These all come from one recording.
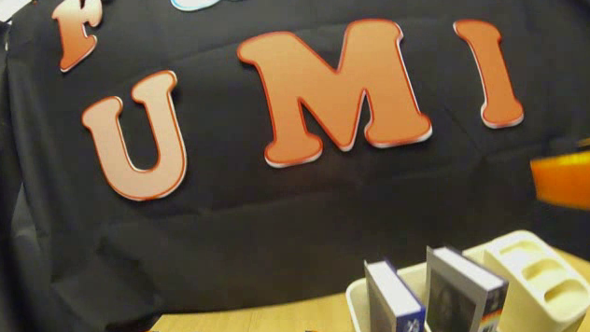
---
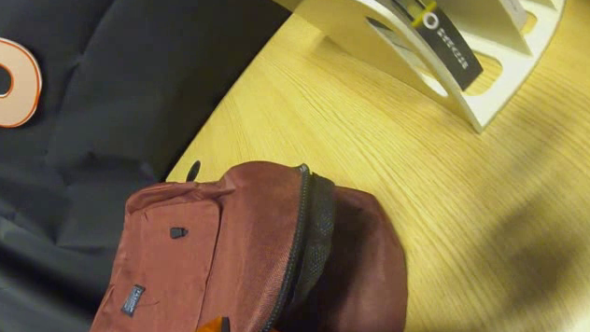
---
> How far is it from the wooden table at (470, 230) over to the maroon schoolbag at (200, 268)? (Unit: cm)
Approx. 24.8 centimeters
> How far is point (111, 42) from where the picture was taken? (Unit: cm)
Approx. 44.1 centimeters
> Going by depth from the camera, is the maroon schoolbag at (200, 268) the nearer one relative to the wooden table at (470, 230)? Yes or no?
No
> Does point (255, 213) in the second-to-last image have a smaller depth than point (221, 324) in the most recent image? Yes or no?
No
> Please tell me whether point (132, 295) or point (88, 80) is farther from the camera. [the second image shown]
Point (88, 80)
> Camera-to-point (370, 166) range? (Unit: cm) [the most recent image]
Approx. 25.8 centimeters
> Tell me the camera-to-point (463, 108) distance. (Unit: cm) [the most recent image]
Approx. 16.6 centimeters
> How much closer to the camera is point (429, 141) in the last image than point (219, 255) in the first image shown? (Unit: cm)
45.1 centimeters
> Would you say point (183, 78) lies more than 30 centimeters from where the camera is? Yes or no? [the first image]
Yes
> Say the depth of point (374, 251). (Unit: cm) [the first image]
Approx. 69.4 centimeters
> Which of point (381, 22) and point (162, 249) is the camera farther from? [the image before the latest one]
Point (162, 249)
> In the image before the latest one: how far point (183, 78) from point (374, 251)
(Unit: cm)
Approx. 65.0 centimeters
